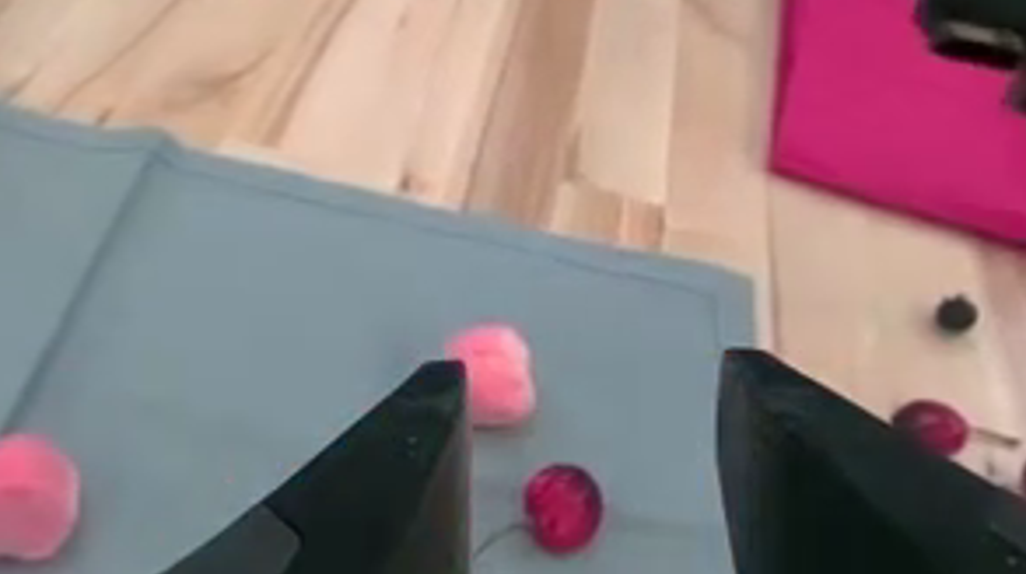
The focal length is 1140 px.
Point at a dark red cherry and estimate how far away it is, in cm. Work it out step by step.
Position in the image: (562, 509)
Endpoints: (563, 463), (563, 554)
Size in the image = 554 - 463 = 91 px
Actual size ~ 2.5 cm
Depth = focal length * actual size / size in the image = 1140 * 2.5 / 91 = 31.3 cm
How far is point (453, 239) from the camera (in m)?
0.424
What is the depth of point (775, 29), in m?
0.604
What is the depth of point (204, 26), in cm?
49.6
